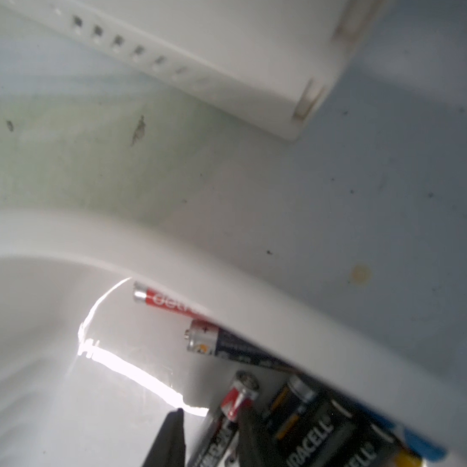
Query: Report the depth value at the batteries at (239, 343).
Result: Around 9.6cm
Query: How far do you have to raise or lower the gripper, in its own frame, to point straight at the batteries at (239, 343)?
Result: Up 2.1cm
Query: How far off is the red label at (167, 299) from the hand's fingertips?
Result: Around 3.9cm
Query: Give the two-axis move, ignoring depth, that centers the gripper on the black-and-red battery at (206, 454).
Result: Right 0.1cm, then down 1.7cm
